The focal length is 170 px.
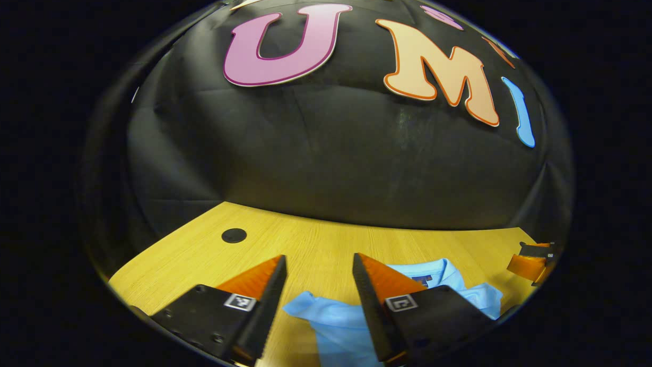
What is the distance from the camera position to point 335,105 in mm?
285

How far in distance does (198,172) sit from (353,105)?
41.1 cm

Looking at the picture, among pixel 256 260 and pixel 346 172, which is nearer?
pixel 256 260

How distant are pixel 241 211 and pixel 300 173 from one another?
172 millimetres

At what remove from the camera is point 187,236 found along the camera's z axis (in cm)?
22.4

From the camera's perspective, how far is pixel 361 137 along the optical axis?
11.71 inches

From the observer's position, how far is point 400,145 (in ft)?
0.96

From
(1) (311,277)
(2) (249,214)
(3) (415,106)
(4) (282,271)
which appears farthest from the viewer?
(2) (249,214)

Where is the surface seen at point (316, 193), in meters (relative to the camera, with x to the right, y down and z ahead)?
(-0.018, 0.022, 0.338)

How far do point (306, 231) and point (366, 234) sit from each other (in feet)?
0.38

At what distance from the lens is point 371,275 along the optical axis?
0.336ft

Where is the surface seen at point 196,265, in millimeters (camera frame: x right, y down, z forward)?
(-193, 135, 167)

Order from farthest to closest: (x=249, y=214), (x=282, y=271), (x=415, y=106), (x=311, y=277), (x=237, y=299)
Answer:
(x=249, y=214) > (x=415, y=106) > (x=311, y=277) > (x=282, y=271) > (x=237, y=299)

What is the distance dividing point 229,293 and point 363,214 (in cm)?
30.7

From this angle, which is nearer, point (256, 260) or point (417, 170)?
point (256, 260)

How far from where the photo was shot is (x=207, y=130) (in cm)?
32.0

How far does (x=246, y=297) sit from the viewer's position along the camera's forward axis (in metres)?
0.06

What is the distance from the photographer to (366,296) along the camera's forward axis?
86mm

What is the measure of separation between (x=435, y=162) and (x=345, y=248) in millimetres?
257

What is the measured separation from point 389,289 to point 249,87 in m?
0.43

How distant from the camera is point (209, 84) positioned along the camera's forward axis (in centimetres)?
28.0

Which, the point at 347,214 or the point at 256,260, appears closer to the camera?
the point at 256,260

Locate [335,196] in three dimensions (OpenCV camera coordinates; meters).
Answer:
(0.019, 0.030, 0.335)
